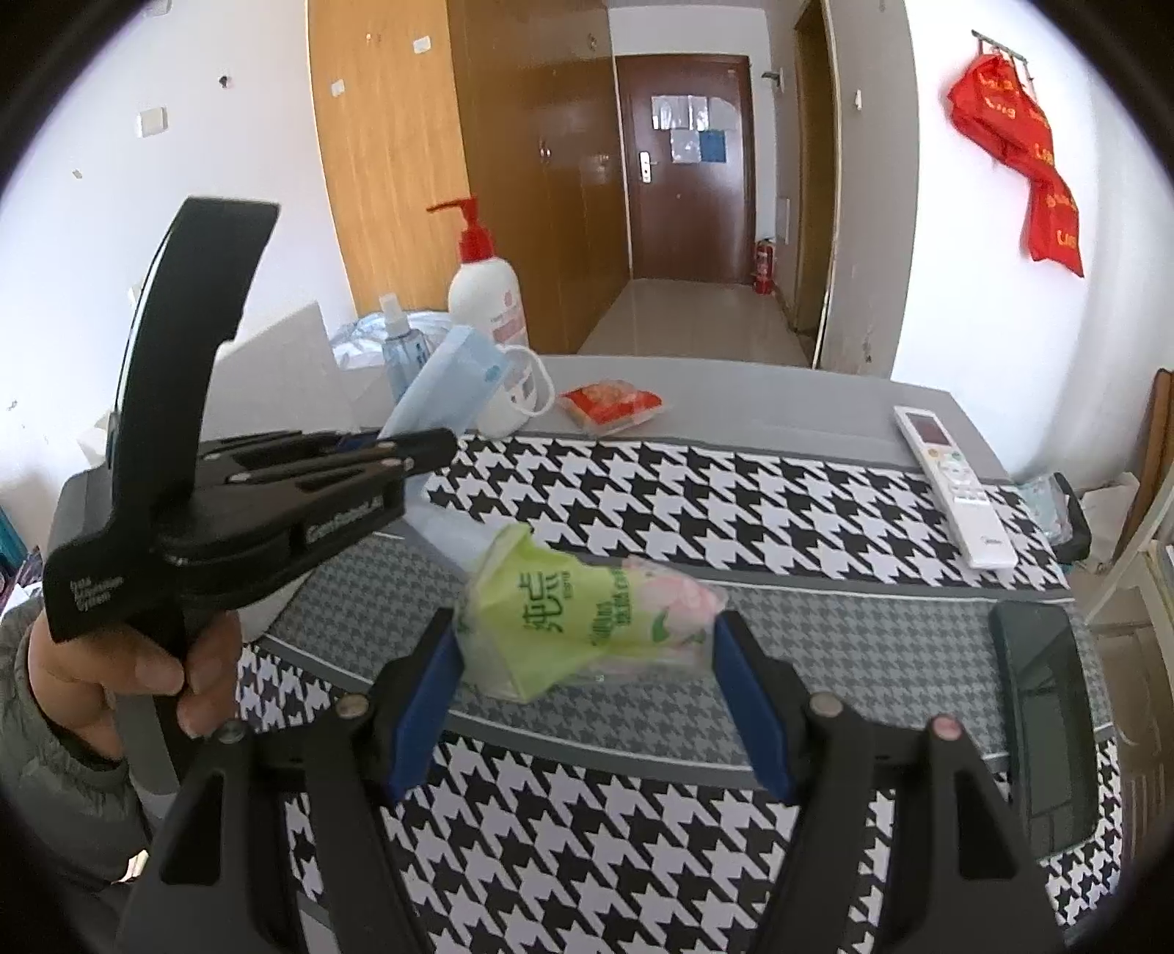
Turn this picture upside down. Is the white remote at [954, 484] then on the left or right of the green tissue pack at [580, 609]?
left
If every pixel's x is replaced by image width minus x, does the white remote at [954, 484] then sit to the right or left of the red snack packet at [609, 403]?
left
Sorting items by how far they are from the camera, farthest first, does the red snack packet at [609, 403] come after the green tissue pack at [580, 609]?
no
